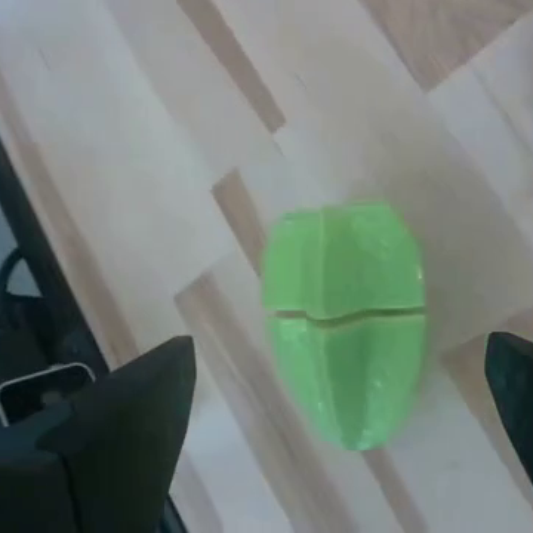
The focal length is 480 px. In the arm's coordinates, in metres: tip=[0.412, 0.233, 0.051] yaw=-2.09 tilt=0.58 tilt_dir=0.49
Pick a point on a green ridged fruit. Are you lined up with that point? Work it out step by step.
Green ridged fruit: at (348, 326)
Where the gripper would land: (383, 330)
Error right in the picture: about -0.009 m
Error up in the picture: about 0.001 m
Picture right, in the arm's axes = (cos(yaw), sin(yaw)) = (cos(-2.09), sin(-2.09)) = (-0.496, -0.868)
Picture up, in the arm's axes = (-sin(yaw), cos(yaw)) = (0.868, -0.496)
Move = error right * picture right + error up * picture up = -0.009 * (-0.496, -0.868) + 0.001 * (0.868, -0.496) = (0.005, 0.007) m
Goal = tip + move = (0.412, 0.233) + (0.005, 0.007) = (0.417, 0.240) m
Length of the move = sqrt(0.005^2 + 0.007^2) = 0.009 m
Lined up (within 0.02 m)? 0.009 < 0.02, so yes
